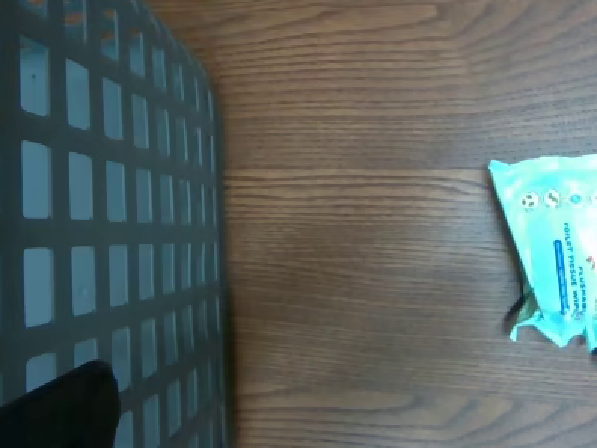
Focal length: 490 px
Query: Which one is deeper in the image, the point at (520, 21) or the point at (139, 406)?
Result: The more distant is the point at (520, 21).
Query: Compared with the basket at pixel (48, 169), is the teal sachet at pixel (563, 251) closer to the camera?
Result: No
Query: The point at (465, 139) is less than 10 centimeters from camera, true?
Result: No
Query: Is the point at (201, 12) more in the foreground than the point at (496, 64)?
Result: No
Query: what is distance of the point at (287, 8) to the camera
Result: Roughly 37.9 centimeters.
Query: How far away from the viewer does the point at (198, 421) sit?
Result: 31.3 centimeters or so.
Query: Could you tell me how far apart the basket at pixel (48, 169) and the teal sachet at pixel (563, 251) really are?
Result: Looks like 27.5 centimeters.
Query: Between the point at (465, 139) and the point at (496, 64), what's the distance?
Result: About 5.9 centimeters.
